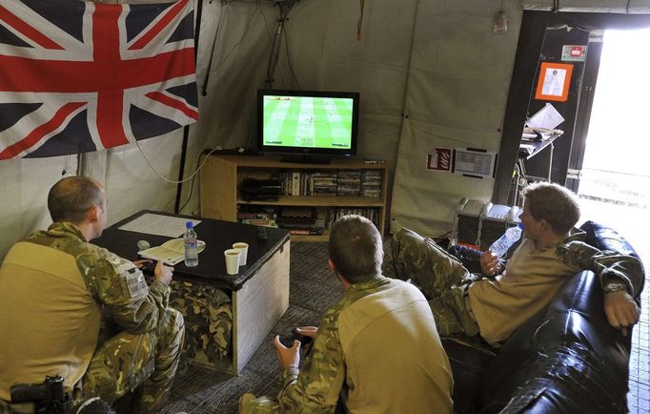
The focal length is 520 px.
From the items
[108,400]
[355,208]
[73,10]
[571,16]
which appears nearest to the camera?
[108,400]

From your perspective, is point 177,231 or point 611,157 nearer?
point 177,231

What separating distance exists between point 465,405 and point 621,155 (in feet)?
18.9

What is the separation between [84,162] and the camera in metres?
3.16

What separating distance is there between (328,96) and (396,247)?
1.83 meters

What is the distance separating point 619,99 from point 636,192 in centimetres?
115

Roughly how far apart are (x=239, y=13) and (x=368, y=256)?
312cm

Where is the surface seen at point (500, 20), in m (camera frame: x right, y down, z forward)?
(1.26, -1.33, 3.75)

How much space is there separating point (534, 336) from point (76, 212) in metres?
1.60

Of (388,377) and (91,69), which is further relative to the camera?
(91,69)

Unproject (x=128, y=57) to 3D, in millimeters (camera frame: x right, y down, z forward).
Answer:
(-1161, -880, 3094)

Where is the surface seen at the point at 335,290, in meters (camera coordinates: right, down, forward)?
(0.07, 0.55, 3.46)

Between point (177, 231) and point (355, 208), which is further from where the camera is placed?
point (355, 208)

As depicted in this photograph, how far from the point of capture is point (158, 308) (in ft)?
6.93

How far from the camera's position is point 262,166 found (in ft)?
13.6

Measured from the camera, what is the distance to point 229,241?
277cm

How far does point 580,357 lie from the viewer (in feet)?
4.49

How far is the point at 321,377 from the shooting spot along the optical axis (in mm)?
1550

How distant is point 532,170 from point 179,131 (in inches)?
154

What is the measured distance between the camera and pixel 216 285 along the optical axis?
2406 mm

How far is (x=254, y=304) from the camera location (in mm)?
2654

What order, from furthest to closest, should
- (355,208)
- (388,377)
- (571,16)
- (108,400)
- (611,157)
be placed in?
(611,157), (355,208), (571,16), (108,400), (388,377)

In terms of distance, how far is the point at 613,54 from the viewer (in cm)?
569
